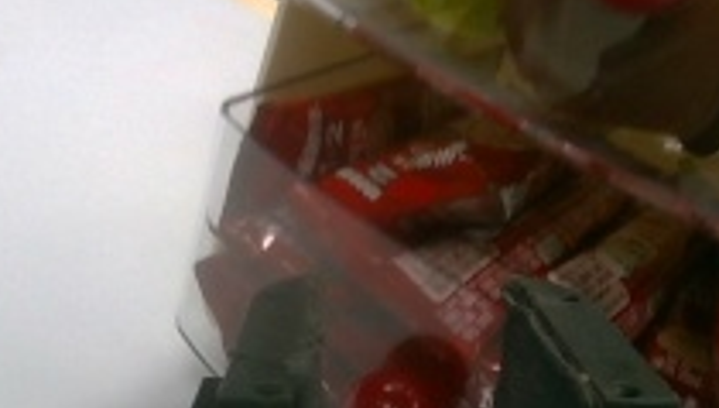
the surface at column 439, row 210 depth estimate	16.0 cm.
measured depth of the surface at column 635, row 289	16.1 cm.
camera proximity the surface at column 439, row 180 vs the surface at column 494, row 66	The surface at column 494, row 66.
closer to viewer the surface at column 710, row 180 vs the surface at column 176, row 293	The surface at column 710, row 180.
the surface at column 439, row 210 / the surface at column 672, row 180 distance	5.1 cm.
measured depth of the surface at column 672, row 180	12.3 cm.
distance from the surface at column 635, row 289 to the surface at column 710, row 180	4.5 cm.
